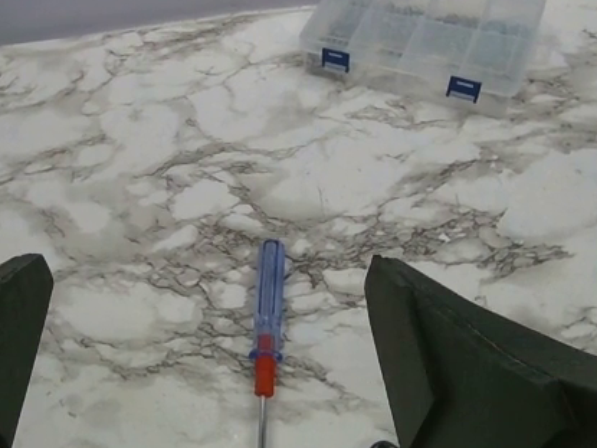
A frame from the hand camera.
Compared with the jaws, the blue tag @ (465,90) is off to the right.
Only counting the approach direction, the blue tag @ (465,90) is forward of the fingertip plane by 301 mm.
